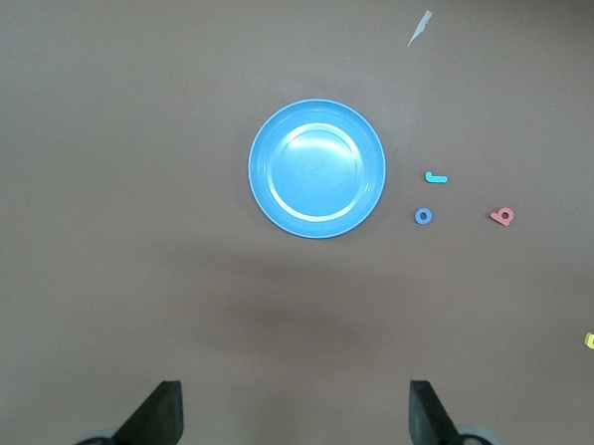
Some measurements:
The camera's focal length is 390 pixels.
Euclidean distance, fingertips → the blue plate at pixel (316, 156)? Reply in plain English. The gap from the gripper tips to the blue plate is around 0.446 metres.
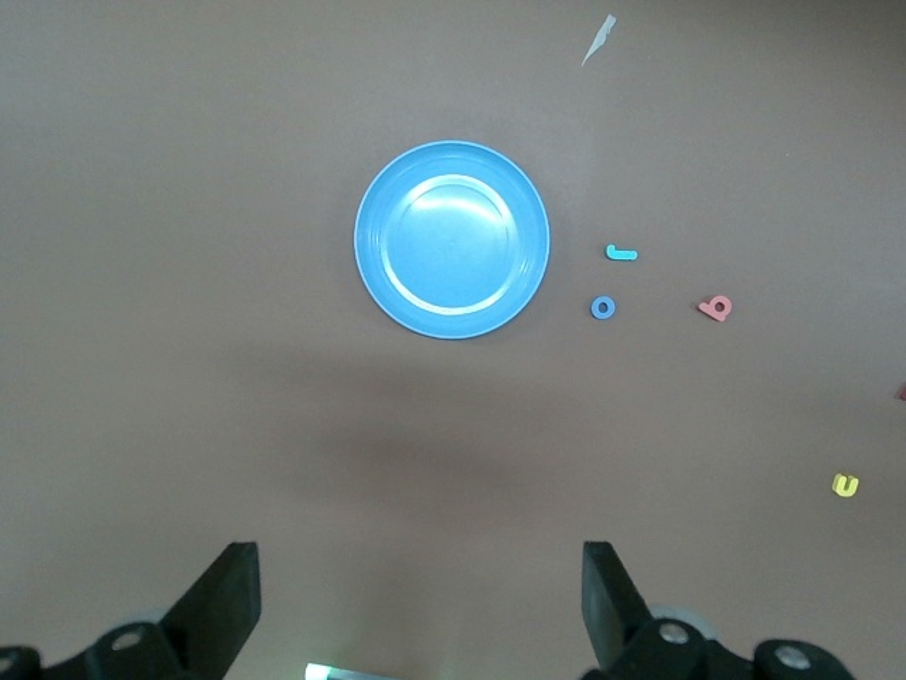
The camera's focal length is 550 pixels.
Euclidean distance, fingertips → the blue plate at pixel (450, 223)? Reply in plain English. The gap from the gripper tips to the blue plate is around 0.446 metres.
